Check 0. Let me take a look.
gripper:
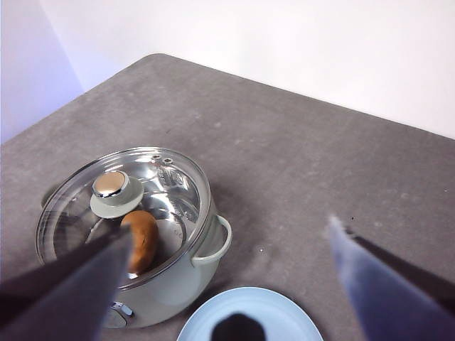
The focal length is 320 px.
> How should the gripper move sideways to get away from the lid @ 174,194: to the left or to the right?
right
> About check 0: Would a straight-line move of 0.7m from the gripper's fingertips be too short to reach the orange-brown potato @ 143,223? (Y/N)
N
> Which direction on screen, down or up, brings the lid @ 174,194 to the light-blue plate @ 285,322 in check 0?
down
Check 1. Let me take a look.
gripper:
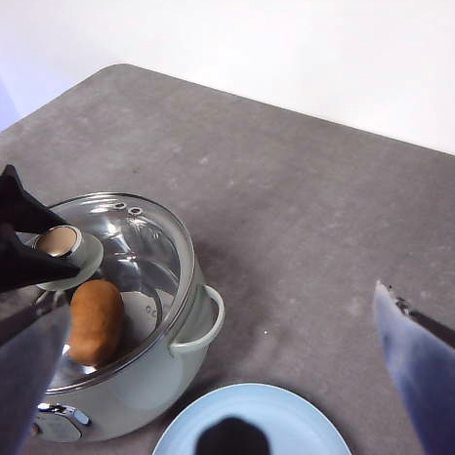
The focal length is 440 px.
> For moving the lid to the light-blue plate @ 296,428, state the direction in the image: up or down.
down
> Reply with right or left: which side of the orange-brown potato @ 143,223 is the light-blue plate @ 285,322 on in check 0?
right
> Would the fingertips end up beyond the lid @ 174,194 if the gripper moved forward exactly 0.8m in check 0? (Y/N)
Y
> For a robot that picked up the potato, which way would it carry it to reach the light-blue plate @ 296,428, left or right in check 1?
right
